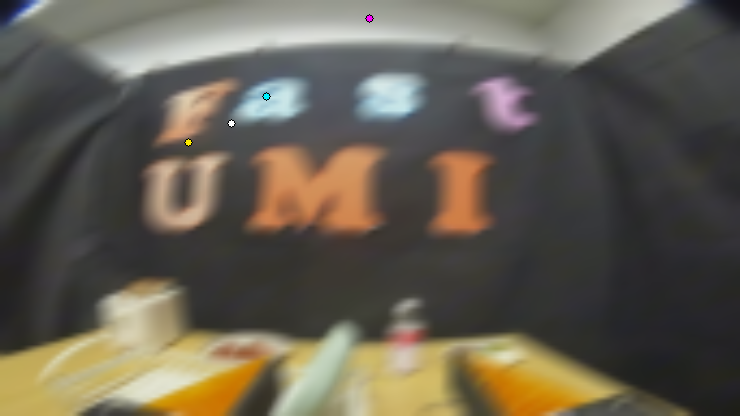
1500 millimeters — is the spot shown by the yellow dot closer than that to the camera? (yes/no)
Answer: yes
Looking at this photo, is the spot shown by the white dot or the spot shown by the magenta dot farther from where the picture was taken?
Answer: the spot shown by the magenta dot
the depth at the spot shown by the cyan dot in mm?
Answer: 931 millimeters
